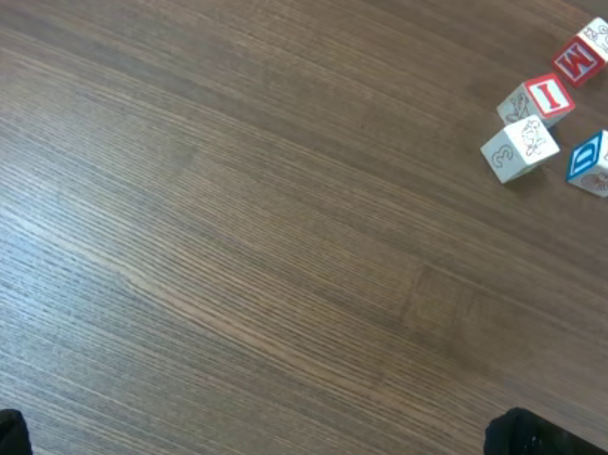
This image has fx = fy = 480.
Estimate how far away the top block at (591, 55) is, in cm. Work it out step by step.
Physical size: about 2.9 cm
Edge pixels: (575, 38), (602, 67)
Size in the image = sqrt((602 - 575)^2 + (67 - 38)^2) = 40 px
Distance = focal length * physical size / size in the image = 480 * 2.9 / 40 = 34.8 cm
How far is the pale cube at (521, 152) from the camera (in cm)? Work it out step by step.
Physical size: about 3.3 cm
Edge pixels: (505, 126), (532, 169)
Size in the image = sqrt((532 - 505)^2 + (169 - 126)^2) = 51 px
Distance = focal length * physical size / size in the image = 480 * 3.3 / 51 = 31.1 cm
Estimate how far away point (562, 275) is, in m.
0.323
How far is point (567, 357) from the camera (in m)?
0.306
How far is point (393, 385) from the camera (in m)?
0.282
